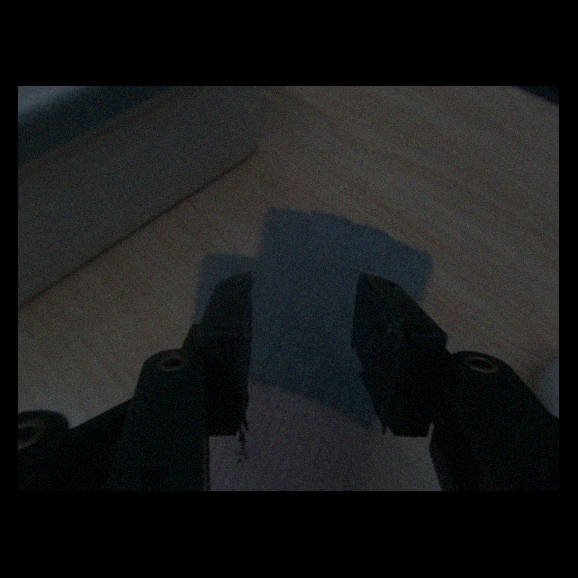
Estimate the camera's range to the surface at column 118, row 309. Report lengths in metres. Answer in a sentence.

Looking through the camera, the surface at column 118, row 309 is about 0.182 metres away.

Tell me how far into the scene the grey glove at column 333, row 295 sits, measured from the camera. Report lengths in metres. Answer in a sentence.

Measured from the camera, the grey glove at column 333, row 295 is 0.181 metres away.

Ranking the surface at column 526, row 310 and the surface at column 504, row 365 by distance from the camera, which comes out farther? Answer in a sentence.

Comparing the surface at column 526, row 310 with the surface at column 504, row 365, the object at greater depth is the surface at column 526, row 310.

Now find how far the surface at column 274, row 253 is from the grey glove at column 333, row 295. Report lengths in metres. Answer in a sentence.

Measured in 3D, the distance from the grey glove at column 333, row 295 to the surface at column 274, row 253 is 0.039 metres.

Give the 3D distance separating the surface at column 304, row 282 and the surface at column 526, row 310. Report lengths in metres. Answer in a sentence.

The distance from the surface at column 304, row 282 to the surface at column 526, row 310 is 0.115 metres.

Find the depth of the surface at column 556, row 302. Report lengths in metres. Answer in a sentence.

The surface at column 556, row 302 has a depth from the camera of 0.198 metres.

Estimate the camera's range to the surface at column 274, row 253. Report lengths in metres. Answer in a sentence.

From the viewpoint of this photo, the surface at column 274, row 253 is 0.194 metres away.

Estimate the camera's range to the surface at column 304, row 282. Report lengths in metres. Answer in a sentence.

The surface at column 304, row 282 is at a depth of 0.185 metres.

